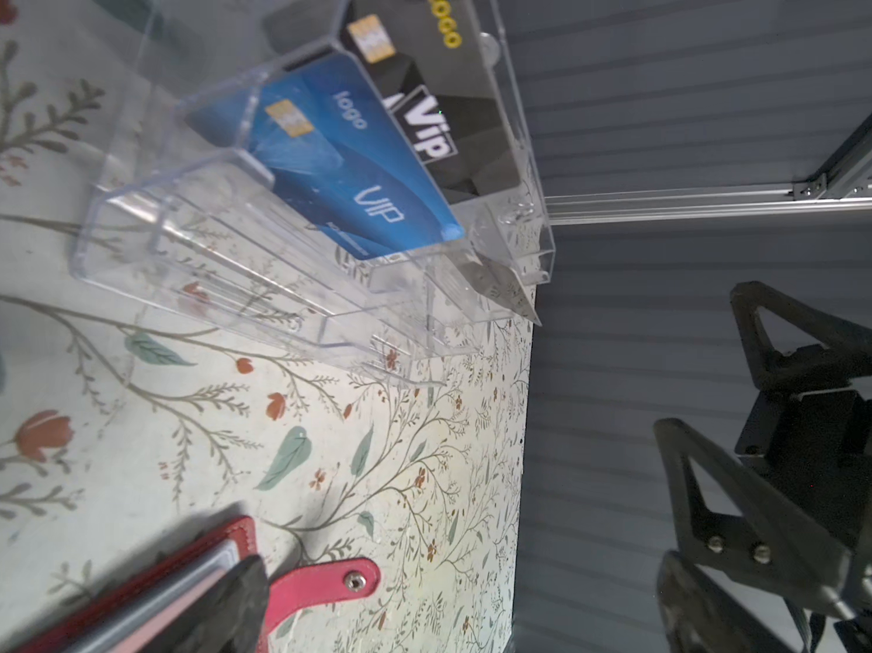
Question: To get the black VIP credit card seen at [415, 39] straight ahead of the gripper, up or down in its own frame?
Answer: up

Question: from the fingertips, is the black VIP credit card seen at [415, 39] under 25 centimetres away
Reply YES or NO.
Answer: YES

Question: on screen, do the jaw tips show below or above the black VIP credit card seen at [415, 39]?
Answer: below

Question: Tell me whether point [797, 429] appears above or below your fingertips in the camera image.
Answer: above

